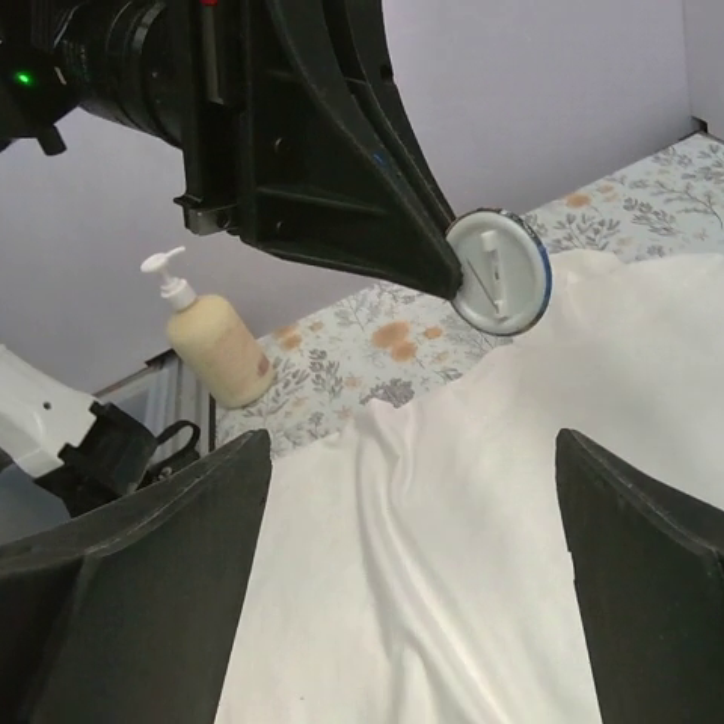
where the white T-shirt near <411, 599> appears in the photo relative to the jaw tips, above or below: below
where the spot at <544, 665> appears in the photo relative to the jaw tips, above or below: below
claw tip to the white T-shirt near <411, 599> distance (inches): 12.8
